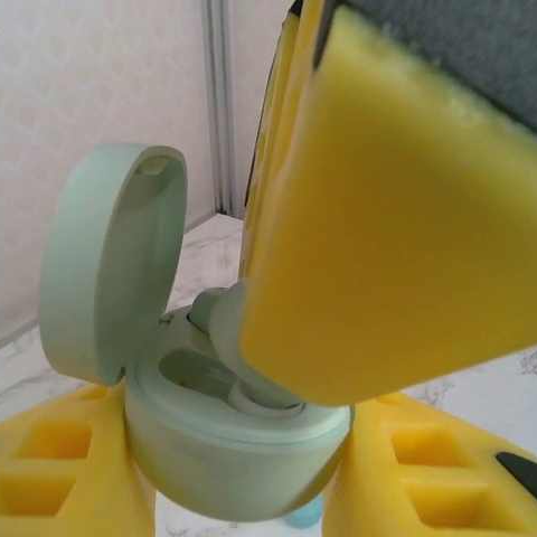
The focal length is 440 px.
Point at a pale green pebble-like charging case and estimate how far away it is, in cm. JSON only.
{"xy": [231, 464], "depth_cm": 5.8}
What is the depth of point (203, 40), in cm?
75.9
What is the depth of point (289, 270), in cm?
4.3
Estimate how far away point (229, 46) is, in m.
0.770
